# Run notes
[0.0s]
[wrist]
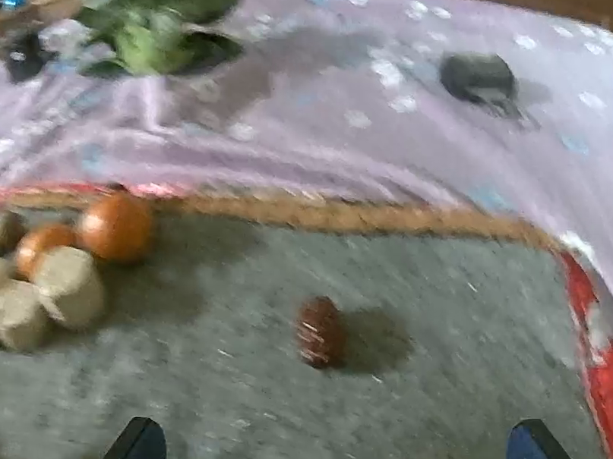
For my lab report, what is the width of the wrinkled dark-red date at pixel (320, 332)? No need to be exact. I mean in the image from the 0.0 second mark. 18mm.
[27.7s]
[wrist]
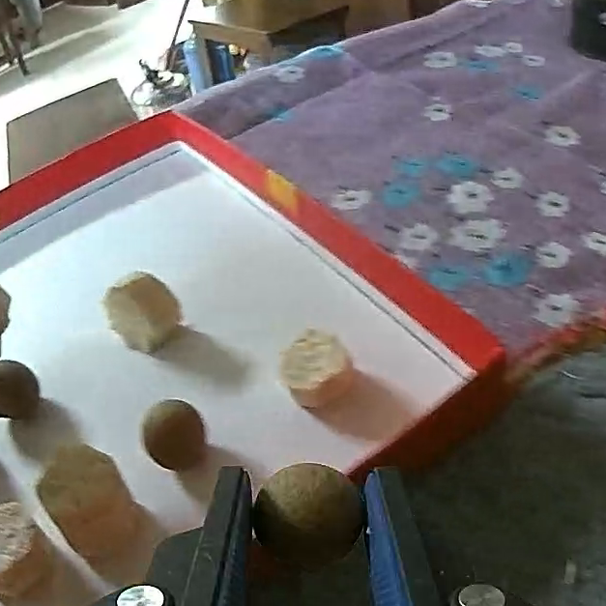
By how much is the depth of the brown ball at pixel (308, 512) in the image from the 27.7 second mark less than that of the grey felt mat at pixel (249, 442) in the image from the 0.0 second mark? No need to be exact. 44mm.
